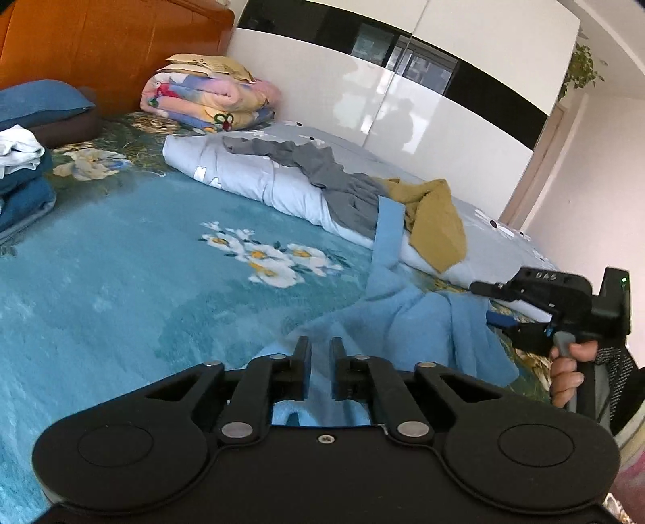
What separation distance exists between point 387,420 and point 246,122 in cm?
126.0

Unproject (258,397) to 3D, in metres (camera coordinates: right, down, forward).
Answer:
(-0.018, 0.033, 0.072)

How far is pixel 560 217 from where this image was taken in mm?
2446

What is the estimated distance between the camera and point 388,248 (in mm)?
527

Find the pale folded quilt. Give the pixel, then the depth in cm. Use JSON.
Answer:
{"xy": [250, 177], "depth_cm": 56.5}

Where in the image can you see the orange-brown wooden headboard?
(101, 48)

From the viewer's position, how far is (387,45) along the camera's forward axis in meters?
1.404

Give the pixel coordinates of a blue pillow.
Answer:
(40, 103)

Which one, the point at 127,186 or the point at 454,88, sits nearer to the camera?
the point at 127,186

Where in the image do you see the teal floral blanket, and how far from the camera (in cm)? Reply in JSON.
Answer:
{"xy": [121, 282], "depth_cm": 28.5}

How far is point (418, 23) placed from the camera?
1.295 meters

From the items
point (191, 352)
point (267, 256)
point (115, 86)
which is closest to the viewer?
point (191, 352)

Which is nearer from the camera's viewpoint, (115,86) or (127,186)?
(127,186)

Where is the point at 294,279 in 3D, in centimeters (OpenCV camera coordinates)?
(-4.8, 1.4, 42.2)

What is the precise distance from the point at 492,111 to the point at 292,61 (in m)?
1.275

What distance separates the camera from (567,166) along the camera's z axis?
7.882 ft

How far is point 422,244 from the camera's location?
56.9 cm

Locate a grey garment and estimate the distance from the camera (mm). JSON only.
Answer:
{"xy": [323, 177], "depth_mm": 589}

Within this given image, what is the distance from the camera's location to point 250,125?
117.0 cm

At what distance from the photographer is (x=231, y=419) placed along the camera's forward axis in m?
0.061

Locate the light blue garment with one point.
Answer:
(423, 319)

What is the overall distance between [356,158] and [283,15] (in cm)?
121.3

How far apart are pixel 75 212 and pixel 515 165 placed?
7.035 feet
